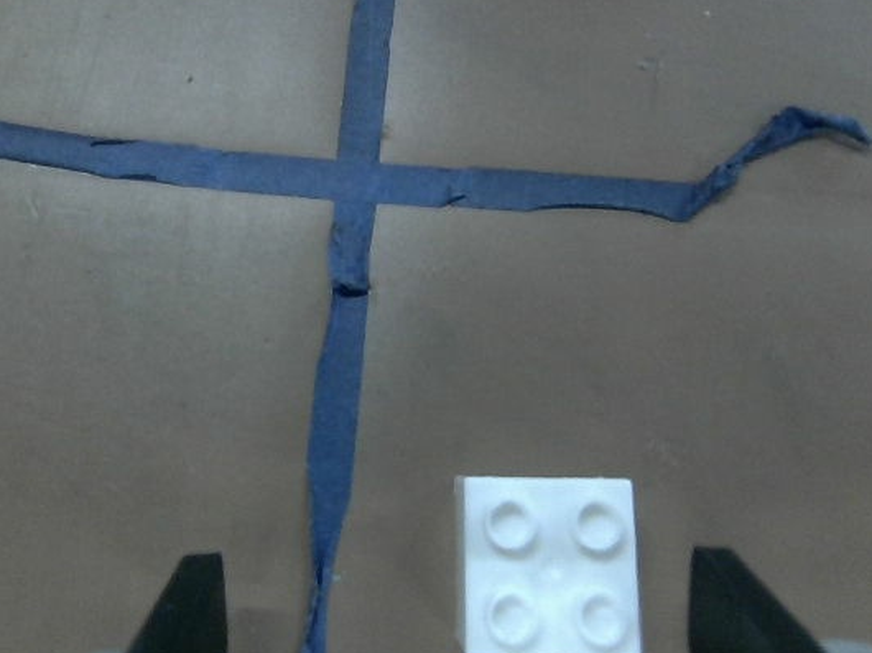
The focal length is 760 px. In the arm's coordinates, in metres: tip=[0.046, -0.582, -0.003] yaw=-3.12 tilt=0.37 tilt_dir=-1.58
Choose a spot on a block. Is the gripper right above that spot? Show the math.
Block: at (548, 565)
Going straight down, the gripper lands at: (454, 575)
Offset right in the image ≈ 0.017 m
Offset up in the image ≈ 0.004 m
Image right, in the arm's axes = (cos(yaw), sin(yaw)) = (cos(-3.12), sin(-3.12)) = (-1.000, -0.022)
Image up, in the arm's axes = (-sin(yaw), cos(yaw)) = (0.022, -1.000)
Move = offset right × image right + offset up × image up = 0.017 × (-1.000, -0.022) + 0.004 × (0.022, -1.000) = (-0.017, -0.004) m
New position = tip + move = (0.046, -0.582) + (-0.017, -0.004) = (0.029, -0.586) m
Length of the move = √((-0.017)² + (-0.004)²) = 0.017 m
Lined up (within 0.02 m)? 0.017 < 0.02, so yes
